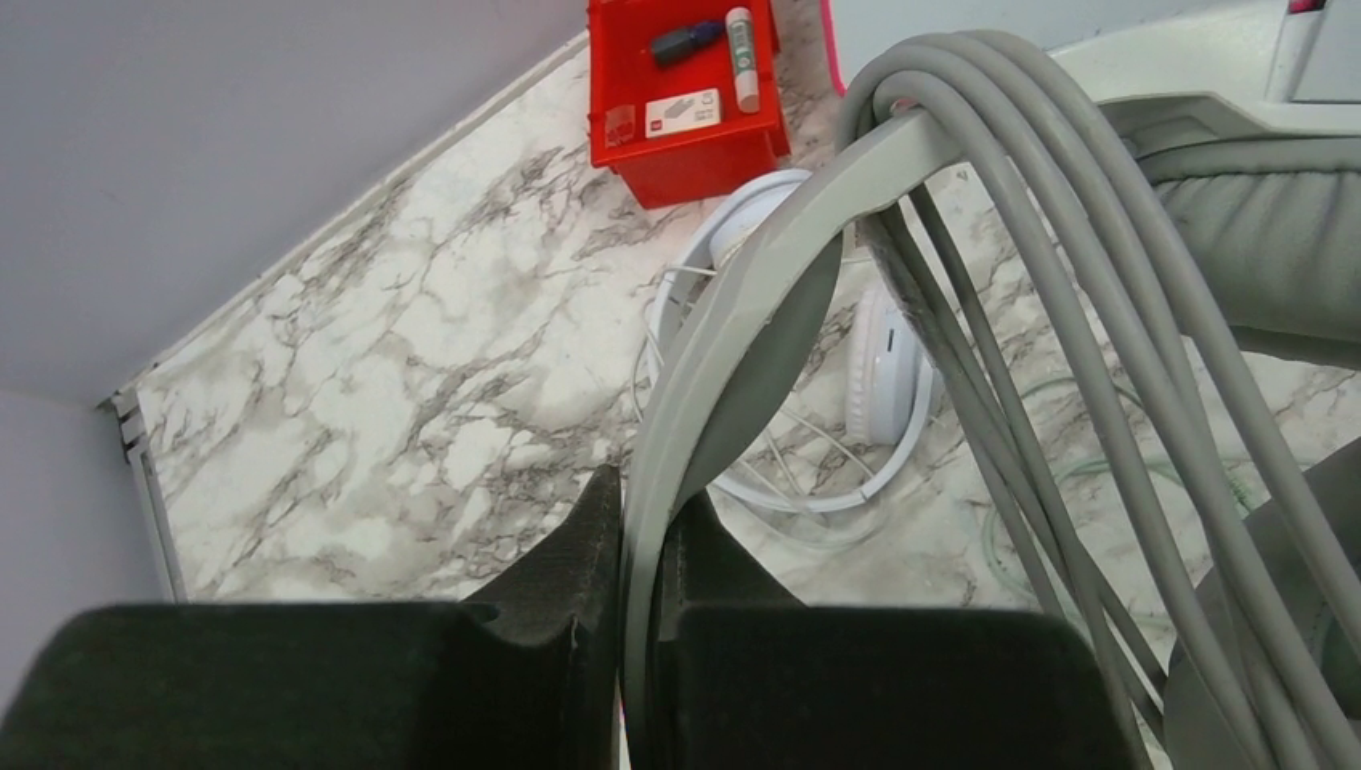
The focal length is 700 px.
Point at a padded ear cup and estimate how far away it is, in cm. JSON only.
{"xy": [1259, 196], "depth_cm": 9.3}
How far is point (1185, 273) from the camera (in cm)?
8.3
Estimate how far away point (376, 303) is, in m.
0.560
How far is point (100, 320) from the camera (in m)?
0.573
